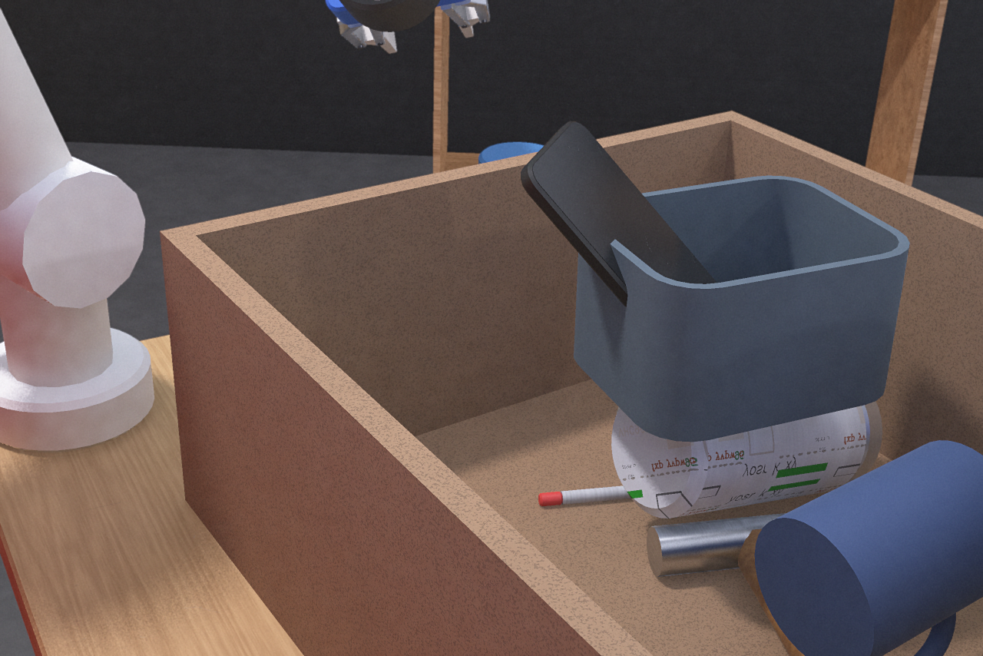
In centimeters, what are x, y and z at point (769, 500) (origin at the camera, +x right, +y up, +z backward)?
(15.5, -9.6, -73.3)

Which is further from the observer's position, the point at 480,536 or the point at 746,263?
the point at 746,263

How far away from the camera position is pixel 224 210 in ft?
10.815

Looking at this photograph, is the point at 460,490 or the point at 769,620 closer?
the point at 460,490

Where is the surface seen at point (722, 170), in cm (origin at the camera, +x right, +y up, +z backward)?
(15.4, 10.6, -87.9)

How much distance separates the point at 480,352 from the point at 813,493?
0.718ft

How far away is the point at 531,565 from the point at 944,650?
0.881 ft

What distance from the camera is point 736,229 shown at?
29.09 inches

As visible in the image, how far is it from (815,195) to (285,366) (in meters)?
0.316

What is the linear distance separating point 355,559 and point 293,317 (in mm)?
207

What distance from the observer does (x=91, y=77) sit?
3595 millimetres

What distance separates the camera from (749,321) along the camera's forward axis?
62.0 cm

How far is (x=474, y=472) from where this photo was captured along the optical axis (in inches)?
31.12

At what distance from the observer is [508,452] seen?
0.811 metres

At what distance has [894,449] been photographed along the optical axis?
2.666 ft

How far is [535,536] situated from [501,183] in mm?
207

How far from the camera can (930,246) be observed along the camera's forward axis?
29.58 inches

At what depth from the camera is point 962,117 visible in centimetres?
358.9

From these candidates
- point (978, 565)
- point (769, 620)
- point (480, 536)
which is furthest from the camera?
point (769, 620)

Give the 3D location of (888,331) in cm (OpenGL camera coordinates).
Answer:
(19.9, -0.2, -66.0)

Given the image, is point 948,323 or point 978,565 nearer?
point 978,565

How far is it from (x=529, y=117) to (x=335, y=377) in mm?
3126

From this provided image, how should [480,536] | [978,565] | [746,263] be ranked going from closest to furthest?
[480,536] < [978,565] < [746,263]
